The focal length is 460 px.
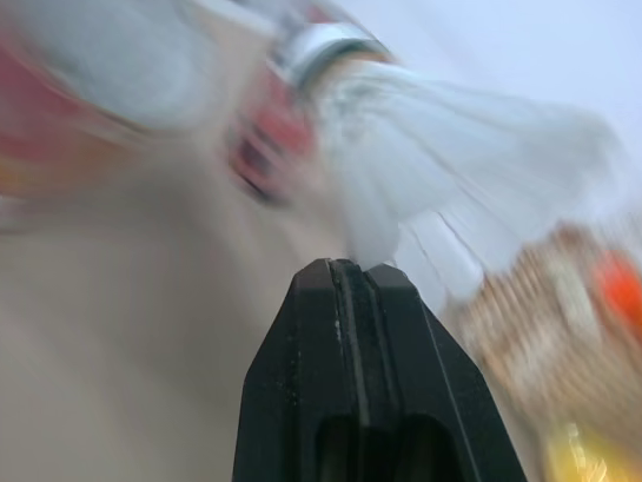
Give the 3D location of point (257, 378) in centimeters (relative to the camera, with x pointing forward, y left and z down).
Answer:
(6.4, 0.9, 1.9)

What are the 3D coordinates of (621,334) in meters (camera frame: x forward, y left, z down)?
(0.332, -0.212, 0.066)

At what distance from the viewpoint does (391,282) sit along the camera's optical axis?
0.256 feet

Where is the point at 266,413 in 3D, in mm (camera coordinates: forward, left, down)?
(60, 7, 22)

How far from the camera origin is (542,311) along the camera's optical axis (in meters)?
0.34

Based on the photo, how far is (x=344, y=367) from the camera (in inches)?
2.45

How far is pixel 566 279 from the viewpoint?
1.093 feet

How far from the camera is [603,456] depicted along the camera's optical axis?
294 millimetres

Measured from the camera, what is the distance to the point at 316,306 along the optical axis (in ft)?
0.23

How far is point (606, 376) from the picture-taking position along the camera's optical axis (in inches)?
13.89

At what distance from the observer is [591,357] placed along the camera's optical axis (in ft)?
1.13

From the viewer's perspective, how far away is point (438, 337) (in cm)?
6.9
